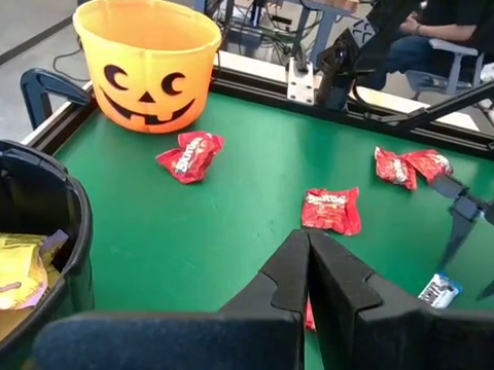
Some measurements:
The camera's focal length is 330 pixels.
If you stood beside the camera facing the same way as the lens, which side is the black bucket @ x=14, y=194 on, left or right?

Left.

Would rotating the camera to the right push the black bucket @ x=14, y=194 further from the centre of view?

Yes.

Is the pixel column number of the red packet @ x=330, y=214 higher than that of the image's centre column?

Yes.

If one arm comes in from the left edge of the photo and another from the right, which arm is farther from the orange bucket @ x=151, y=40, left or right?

Right.

